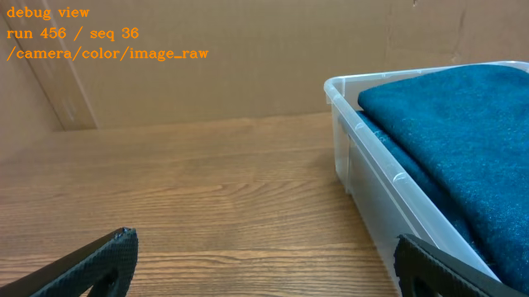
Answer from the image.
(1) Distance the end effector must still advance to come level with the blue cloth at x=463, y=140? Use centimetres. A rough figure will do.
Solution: 12 cm
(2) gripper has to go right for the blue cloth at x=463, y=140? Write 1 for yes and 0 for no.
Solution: 1
